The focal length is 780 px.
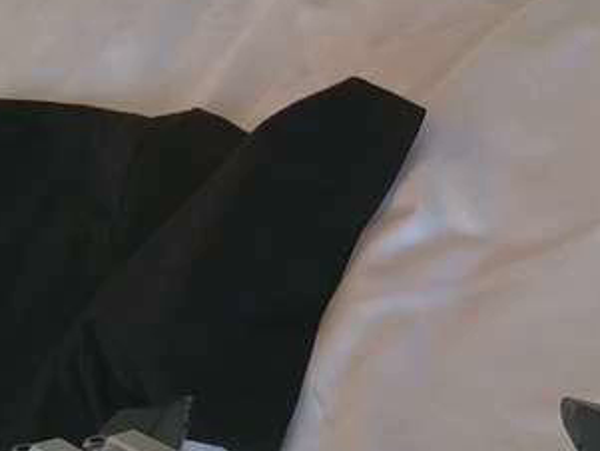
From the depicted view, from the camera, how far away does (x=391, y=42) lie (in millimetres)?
447

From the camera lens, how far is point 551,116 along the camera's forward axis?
347 millimetres

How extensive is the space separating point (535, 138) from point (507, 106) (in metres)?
0.025

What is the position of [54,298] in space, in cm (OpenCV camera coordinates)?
(-11.2, 3.4, 36.5)

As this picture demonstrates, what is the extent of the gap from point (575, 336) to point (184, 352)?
143mm

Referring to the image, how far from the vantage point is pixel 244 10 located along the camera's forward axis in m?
0.528

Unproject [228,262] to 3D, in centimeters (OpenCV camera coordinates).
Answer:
(-2.9, 1.5, 31.7)

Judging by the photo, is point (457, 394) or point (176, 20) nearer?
point (457, 394)

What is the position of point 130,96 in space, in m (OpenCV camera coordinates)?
(-0.104, -0.079, 0.486)

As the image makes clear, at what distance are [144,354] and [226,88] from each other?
0.210 metres

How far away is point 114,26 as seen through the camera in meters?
0.553

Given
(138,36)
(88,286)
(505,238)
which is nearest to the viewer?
(505,238)

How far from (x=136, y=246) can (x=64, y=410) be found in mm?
92

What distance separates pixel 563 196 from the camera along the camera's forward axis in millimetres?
316

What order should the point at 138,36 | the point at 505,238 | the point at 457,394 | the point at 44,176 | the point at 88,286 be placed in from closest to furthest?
the point at 457,394 < the point at 505,238 < the point at 88,286 < the point at 44,176 < the point at 138,36

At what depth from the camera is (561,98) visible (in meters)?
0.352

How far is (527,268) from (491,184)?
0.048 meters

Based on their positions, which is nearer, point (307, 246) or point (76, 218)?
point (307, 246)

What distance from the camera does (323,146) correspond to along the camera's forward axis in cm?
34.0

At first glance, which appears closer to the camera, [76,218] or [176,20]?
[76,218]

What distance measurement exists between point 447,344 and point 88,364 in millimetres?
144

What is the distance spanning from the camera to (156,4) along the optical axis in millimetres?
565

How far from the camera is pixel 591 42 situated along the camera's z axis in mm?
373
